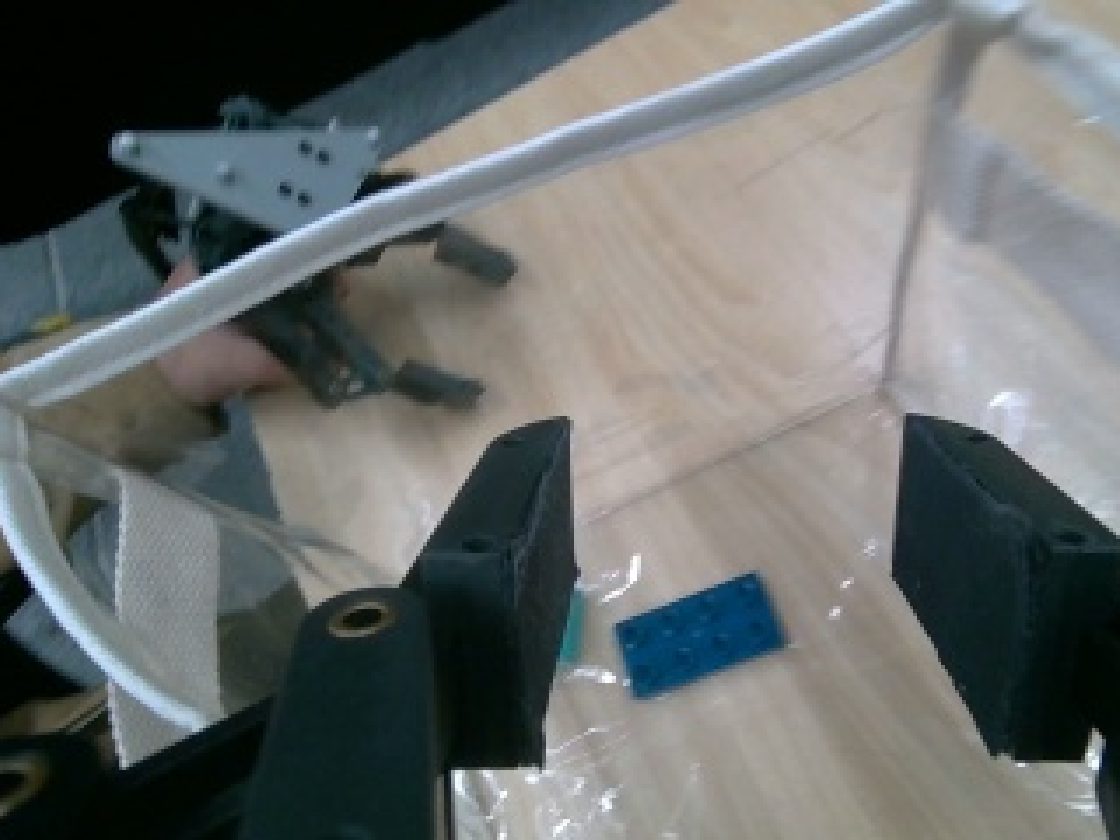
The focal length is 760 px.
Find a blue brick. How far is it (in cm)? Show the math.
Location: (701, 631)
Edge pixels: (625, 663), (772, 607)
Apparent span = √((772 − 625)² + (663 − 607)²) = 157 px
Physical span ≈ 6.4 cm
Distance = focal length × physical span ÷ apparent span = 760 × 6.4 ÷ 157 = 31.0 cm
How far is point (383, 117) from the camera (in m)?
1.398
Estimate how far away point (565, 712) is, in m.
0.310
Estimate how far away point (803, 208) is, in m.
0.395
